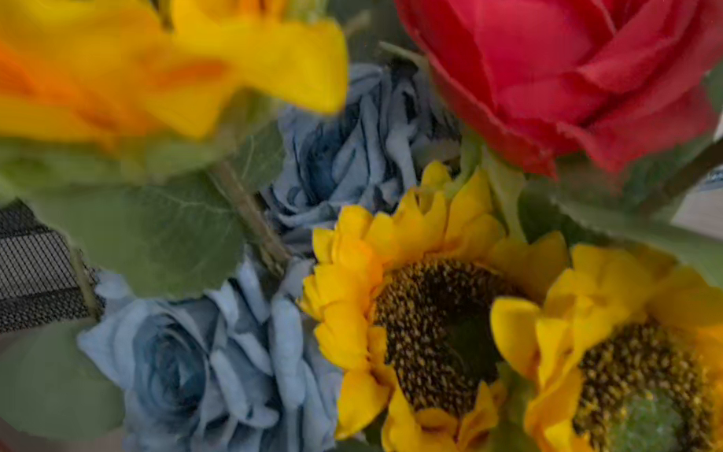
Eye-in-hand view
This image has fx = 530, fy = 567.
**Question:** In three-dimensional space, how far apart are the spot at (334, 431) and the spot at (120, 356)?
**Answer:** 2.6 inches

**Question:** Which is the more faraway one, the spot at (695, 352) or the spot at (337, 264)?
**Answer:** The spot at (337, 264)

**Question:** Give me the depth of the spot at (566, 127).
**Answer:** 4.4 inches

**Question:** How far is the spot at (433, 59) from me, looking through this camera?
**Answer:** 4.8 inches

